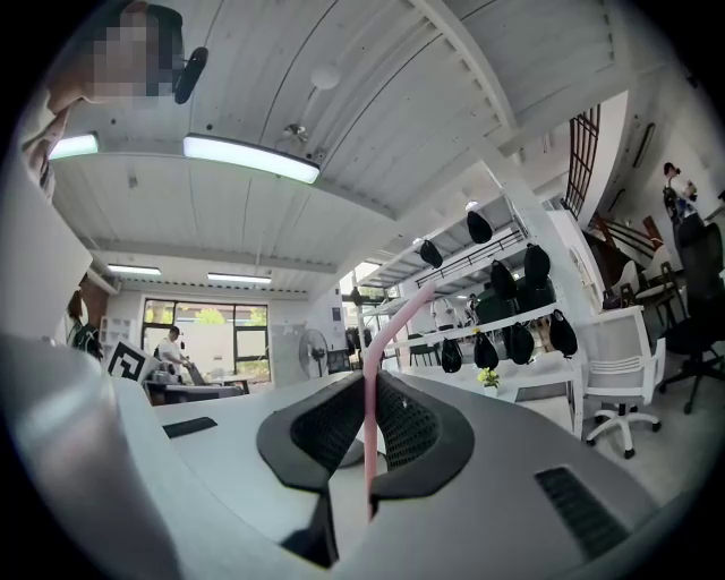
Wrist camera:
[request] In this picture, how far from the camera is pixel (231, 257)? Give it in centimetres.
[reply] 257.7 cm
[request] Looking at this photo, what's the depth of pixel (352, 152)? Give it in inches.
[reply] 60.0 in
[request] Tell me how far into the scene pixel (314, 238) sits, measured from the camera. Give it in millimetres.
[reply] 2798 mm
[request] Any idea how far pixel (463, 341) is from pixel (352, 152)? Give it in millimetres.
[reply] 4718 mm
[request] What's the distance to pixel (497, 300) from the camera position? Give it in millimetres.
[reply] 1073 mm
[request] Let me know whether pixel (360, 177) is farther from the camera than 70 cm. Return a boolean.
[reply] true
